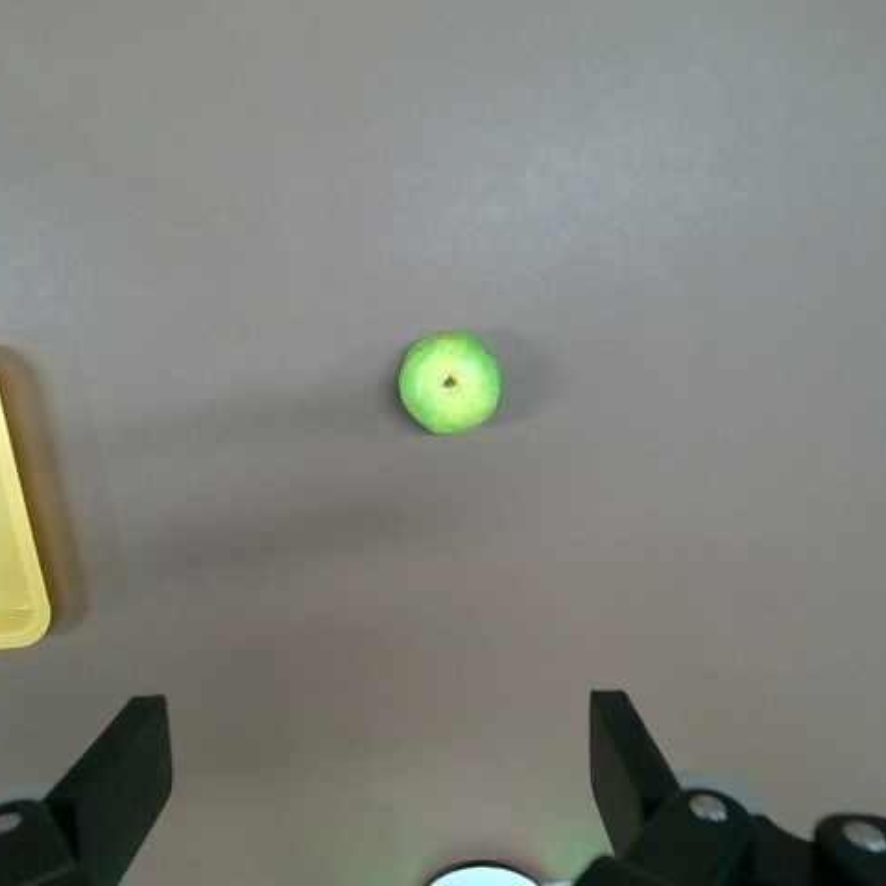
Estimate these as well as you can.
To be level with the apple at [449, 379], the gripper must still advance 361mm.
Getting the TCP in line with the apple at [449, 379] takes 30mm to the right and 66mm up.
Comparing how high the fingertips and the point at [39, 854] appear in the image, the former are higher.
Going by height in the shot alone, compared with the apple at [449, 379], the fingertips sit lower.
